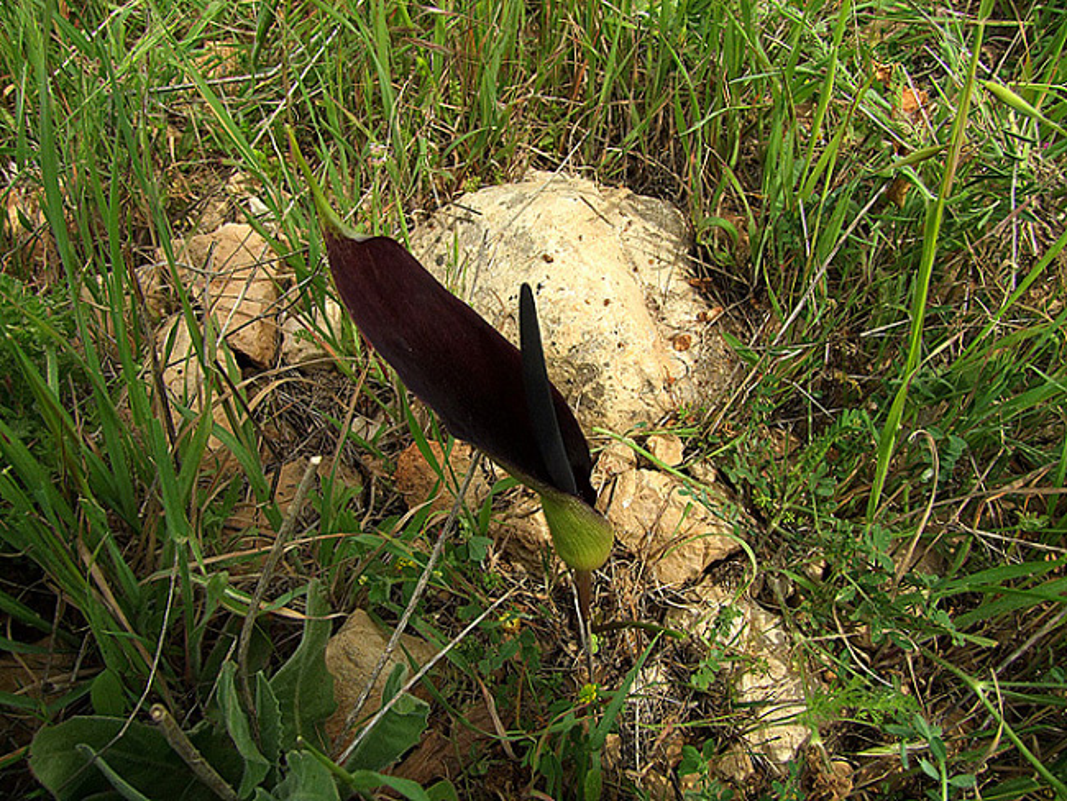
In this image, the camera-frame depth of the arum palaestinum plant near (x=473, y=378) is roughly 0.508 m.
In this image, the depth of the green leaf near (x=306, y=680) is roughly 0.517 m.
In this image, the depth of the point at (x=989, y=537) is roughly 0.654 m.
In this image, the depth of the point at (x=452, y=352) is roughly 0.498 m.
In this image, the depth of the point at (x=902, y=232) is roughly 0.725 m.
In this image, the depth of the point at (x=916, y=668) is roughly 0.639 m.
